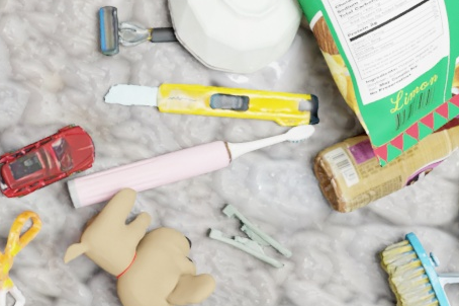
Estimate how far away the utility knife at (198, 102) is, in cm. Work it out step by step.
Edges: (106, 94), (318, 111)
True size across the view: about 18.7 cm
Size in pixels = sqrt((318 - 106)^2 + (111 - 94)^2) = 213 px
Focal length: about 930 px
Depth = focal length * true size / size in pixels = 930 * 18.7 / 213 = 81.6 cm
